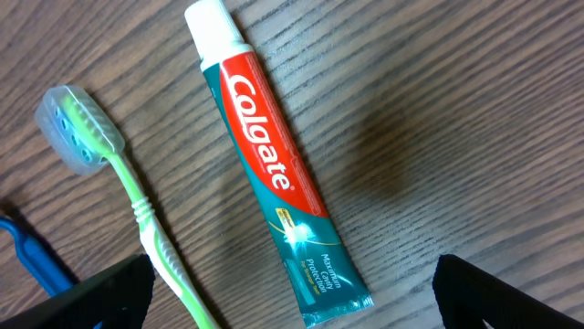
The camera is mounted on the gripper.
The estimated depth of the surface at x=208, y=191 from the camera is 14.1 cm.
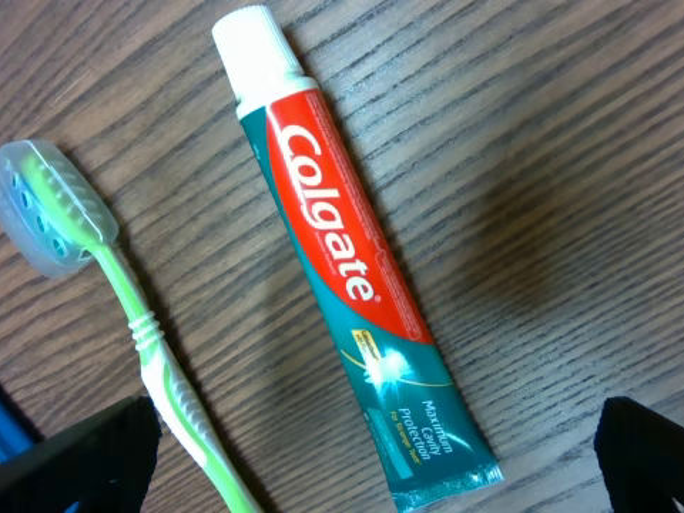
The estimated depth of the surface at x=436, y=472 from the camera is 13.4 cm.
